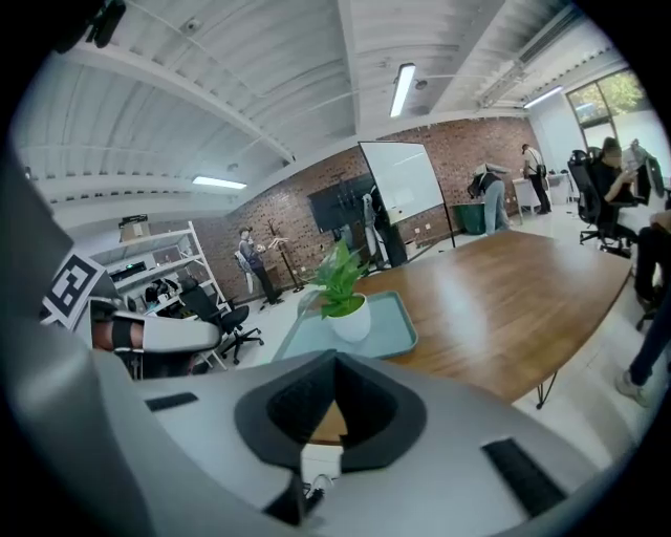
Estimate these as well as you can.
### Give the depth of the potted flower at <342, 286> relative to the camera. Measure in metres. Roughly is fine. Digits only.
0.3

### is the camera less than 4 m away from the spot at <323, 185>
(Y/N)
Y

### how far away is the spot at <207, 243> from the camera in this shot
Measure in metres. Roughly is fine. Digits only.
4.1

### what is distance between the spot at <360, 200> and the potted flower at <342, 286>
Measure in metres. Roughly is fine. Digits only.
2.5

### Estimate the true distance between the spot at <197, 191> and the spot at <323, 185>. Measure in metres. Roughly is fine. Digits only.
2.9

